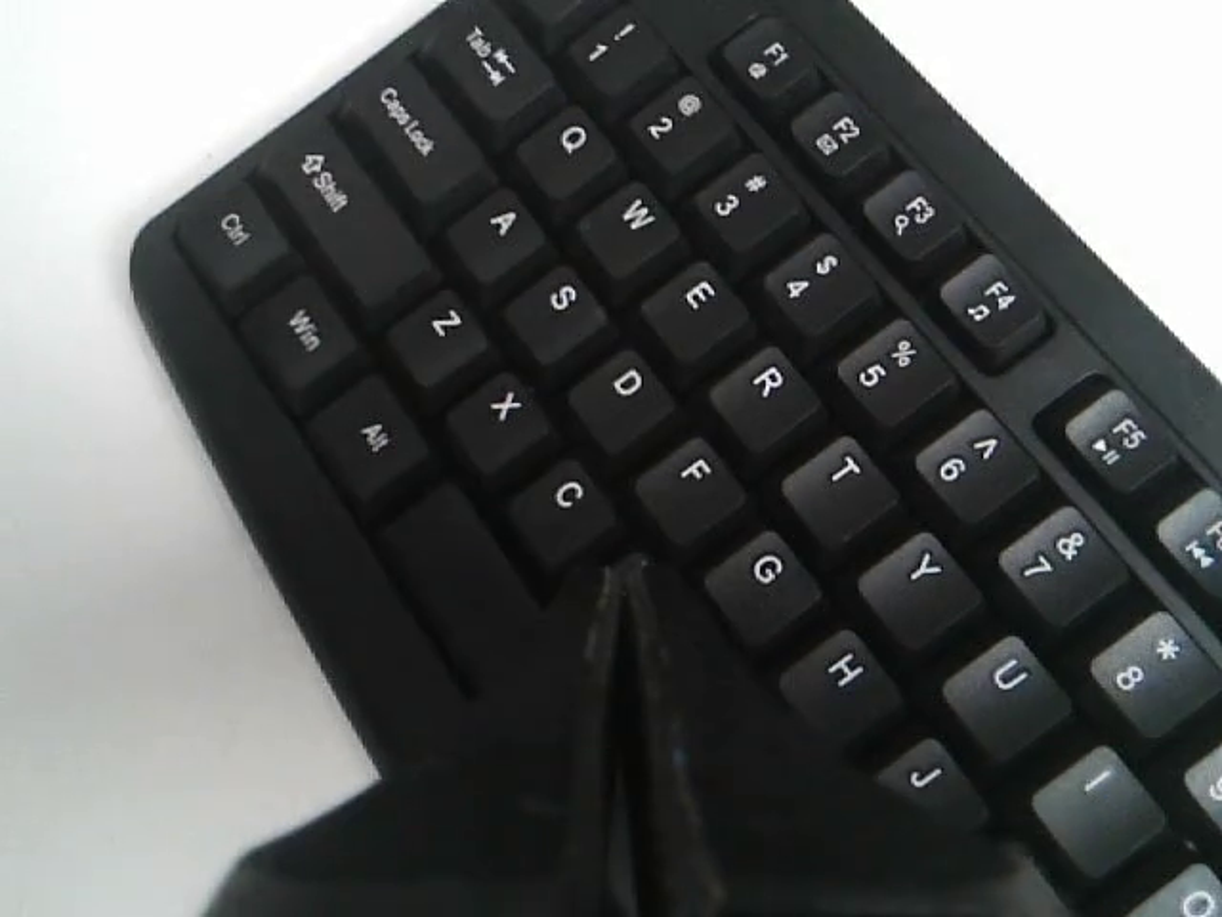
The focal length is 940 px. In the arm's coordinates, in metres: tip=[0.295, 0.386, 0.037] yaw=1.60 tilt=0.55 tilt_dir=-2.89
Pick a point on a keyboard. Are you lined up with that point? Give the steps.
Keyboard: at (600, 281)
Where the gripper would land: (640, 664)
Gap right in the picture ≈ -0.008 m
Gap up in the picture ≈ 0.064 m
Picture right, in the arm's axes = (cos(yaw), sin(yaw)) = (cos(1.60), sin(1.60)) = (-0.029, 1.000)
Picture up, in the arm's axes = (-sin(yaw), cos(yaw)) = (-1.000, -0.029)
Move = gap right × picture right + gap up × picture up = -0.008 × (-0.029, 1.000) + 0.064 × (-1.000, -0.029) = (-0.064, -0.010) m
Goal = tip + move = (0.295, 0.386) + (-0.064, -0.010) = (0.231, 0.376) m
Length of the move = √((-0.064)² + (-0.010)²) = 0.065 m
Lined up (within 0.02 m)? 0.065 ≥ 0.02, so no
